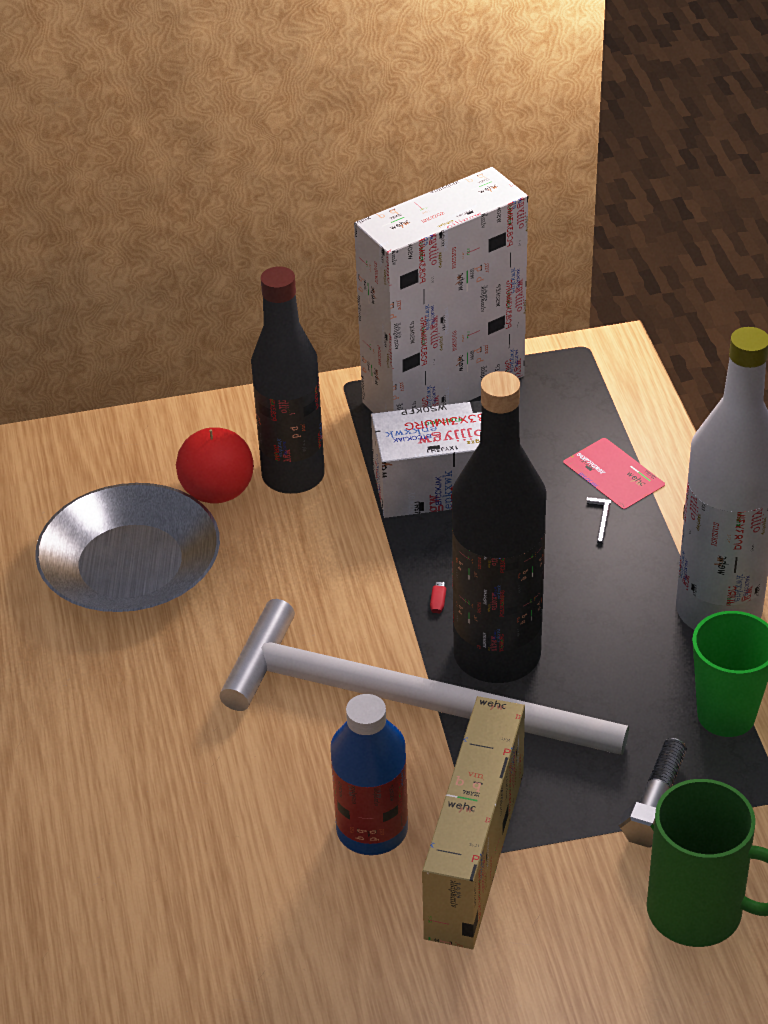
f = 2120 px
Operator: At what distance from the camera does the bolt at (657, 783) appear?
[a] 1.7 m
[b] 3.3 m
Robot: [a]
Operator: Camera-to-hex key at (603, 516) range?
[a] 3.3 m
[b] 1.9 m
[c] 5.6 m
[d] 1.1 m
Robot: [b]
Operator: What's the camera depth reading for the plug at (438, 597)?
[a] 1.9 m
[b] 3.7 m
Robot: [a]
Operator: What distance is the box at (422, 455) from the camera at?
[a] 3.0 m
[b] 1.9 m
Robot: [b]
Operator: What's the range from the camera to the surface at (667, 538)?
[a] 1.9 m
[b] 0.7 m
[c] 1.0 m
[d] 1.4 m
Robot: [a]
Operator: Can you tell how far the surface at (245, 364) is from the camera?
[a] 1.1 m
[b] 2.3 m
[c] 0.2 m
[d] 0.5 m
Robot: [b]
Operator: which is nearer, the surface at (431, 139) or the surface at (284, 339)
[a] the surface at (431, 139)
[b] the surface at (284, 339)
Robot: [b]
